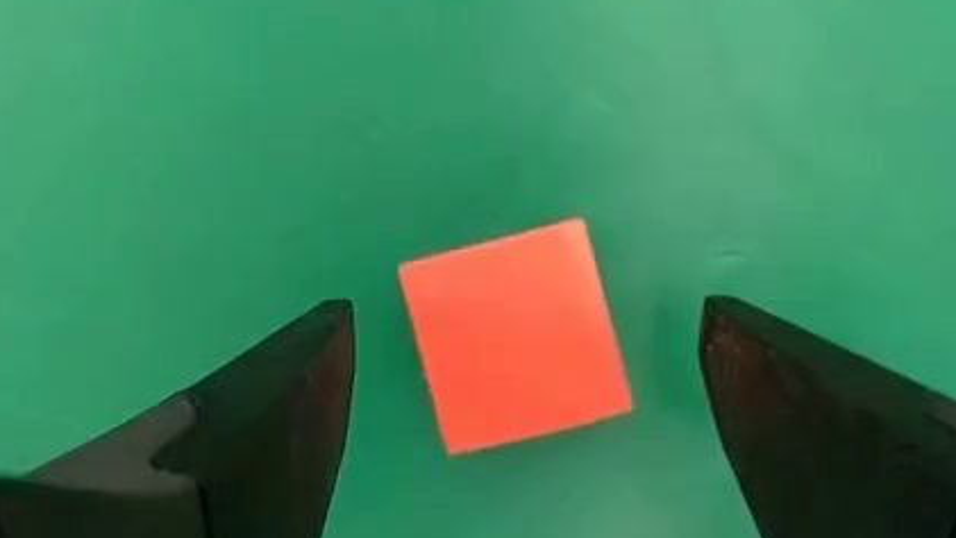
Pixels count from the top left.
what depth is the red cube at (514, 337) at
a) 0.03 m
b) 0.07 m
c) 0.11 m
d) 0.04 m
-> c)
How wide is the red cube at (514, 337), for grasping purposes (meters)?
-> 0.03 m.
